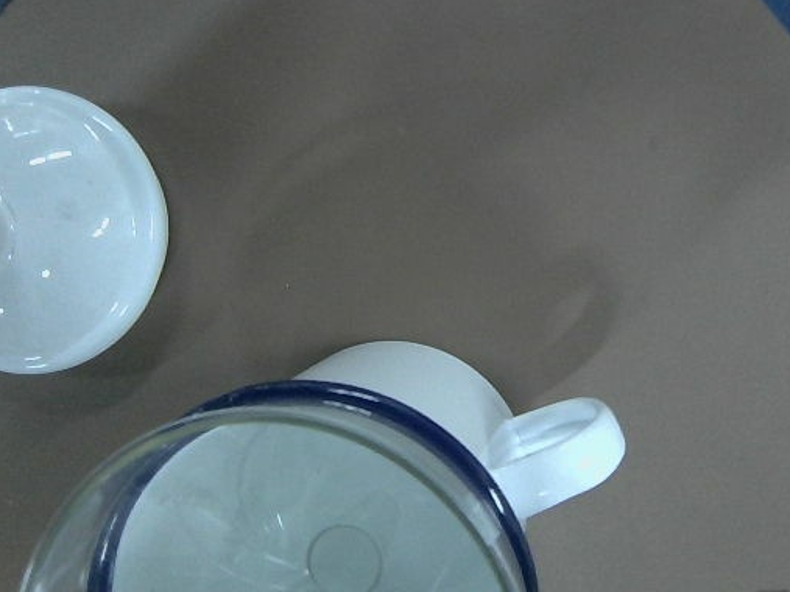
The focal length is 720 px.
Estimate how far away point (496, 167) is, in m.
0.263
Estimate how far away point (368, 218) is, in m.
0.268
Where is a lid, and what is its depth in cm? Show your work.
Pixel: (80, 203)
Endpoints: (81, 98), (81, 362)
Size in pixels = 362 - 98 = 264 px
True size ≈ 9.6 cm
Distance = focal length · true size / size in pixels = 720 · 9.6 / 264 = 26.2 cm
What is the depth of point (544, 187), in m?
0.262
